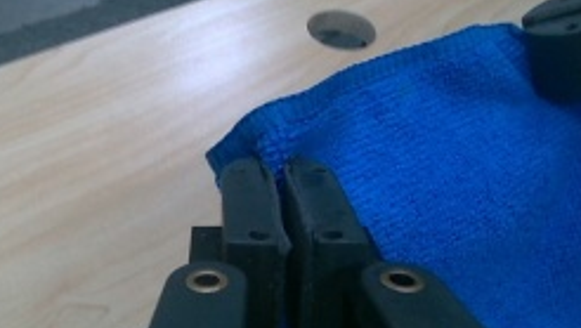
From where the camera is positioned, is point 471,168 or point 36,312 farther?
point 36,312

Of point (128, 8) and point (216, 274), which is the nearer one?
point (216, 274)

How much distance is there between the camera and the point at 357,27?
38.4cm

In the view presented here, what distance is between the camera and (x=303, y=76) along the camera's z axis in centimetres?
33.6

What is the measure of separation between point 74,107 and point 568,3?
9.64 inches

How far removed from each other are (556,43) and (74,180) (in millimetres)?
216

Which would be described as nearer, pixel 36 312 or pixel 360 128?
pixel 360 128

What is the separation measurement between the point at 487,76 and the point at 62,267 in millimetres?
188

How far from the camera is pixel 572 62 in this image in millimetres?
148

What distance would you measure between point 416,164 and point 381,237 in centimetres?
2.2

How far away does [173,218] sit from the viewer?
0.817ft

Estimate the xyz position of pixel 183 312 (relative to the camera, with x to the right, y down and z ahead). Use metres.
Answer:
(-0.013, 0.018, 0.062)

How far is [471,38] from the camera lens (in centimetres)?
13.8

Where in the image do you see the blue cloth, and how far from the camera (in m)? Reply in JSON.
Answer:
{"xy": [487, 180], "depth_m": 0.127}

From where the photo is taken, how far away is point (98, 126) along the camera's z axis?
283mm

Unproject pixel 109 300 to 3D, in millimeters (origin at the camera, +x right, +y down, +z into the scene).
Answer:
(-79, 60, 216)

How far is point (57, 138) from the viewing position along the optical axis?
272mm

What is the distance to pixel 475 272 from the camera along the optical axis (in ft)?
0.404
